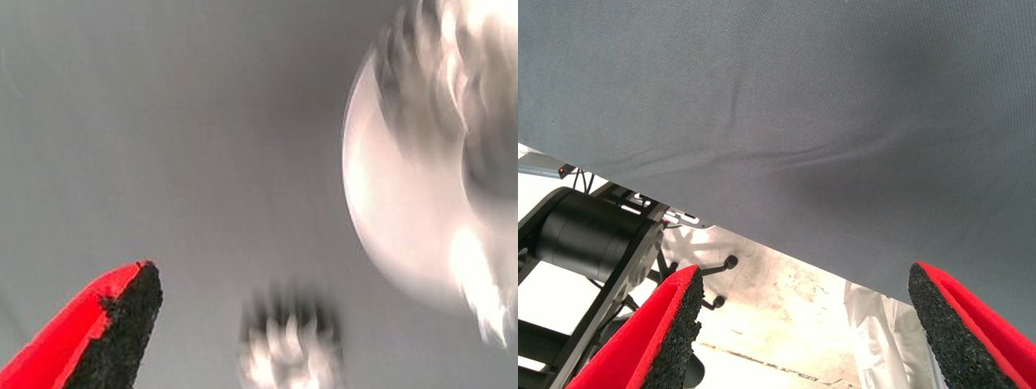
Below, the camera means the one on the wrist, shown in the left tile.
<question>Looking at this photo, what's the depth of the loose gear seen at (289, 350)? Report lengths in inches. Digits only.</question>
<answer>9.7</answer>
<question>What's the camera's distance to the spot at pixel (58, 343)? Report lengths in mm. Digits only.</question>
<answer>79</answer>
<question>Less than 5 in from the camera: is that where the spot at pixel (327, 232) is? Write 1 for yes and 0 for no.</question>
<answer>0</answer>
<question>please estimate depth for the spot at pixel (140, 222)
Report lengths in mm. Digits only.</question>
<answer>215</answer>
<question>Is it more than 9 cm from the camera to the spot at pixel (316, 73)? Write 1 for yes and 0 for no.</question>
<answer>1</answer>
